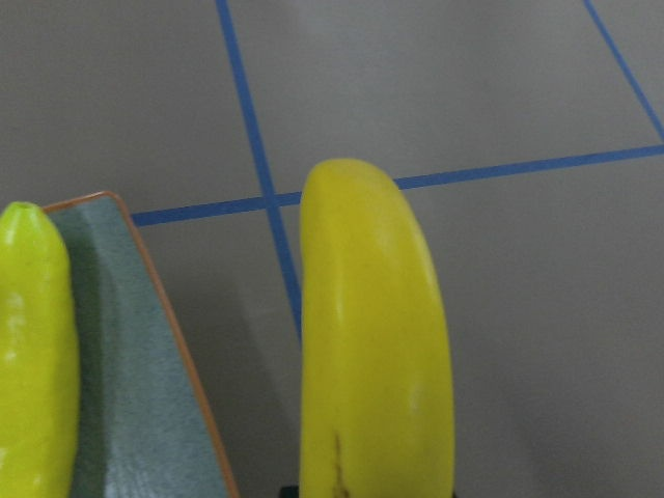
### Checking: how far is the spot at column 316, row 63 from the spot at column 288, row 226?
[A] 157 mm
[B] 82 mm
[A] 157 mm

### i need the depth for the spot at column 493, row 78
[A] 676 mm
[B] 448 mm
[B] 448 mm

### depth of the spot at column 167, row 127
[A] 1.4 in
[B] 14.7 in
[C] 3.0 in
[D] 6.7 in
[B] 14.7 in

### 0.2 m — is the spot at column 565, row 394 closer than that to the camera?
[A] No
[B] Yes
[A] No

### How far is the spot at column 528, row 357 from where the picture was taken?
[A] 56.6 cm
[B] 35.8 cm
[B] 35.8 cm

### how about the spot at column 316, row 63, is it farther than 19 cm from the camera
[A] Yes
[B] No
[A] Yes

